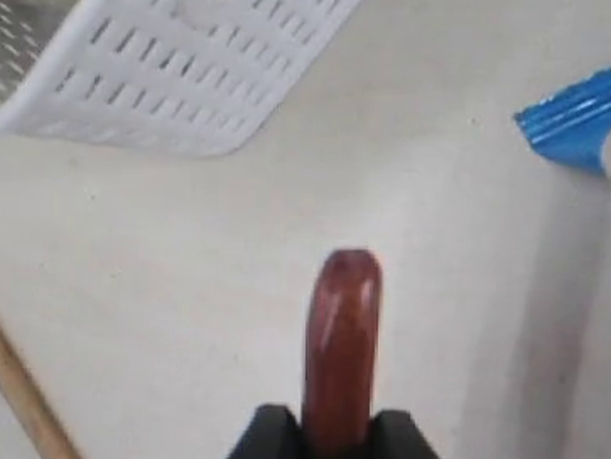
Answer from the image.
[request] Depth of the spot at pixel (x=410, y=5) from the viewer? Report lengths in m.
[reply] It's roughly 0.195 m from the lens.
[request] Work out how much farther the spot at pixel (x=115, y=336) lies from the camera than the spot at pixel (x=387, y=456) does. Report lengths in m.
[reply] 0.116 m farther.
[request] I'd like the distance from the camera to the spot at pixel (x=542, y=221). Report lengths in m.
[reply] Around 0.183 m.
[request] Quick sanity check: the spot at pixel (x=255, y=196) more than 0.4 m out from the camera?
[reply] no
[request] Which one is farther, camera-wise: the spot at pixel (x=201, y=259) or the spot at pixel (x=578, y=186)?
[reply] The spot at pixel (x=201, y=259).
[request] Any idea how far the spot at pixel (x=255, y=196) is from the spot at pixel (x=542, y=221)? Report lengths in m.
[reply] Straight line: 0.068 m.
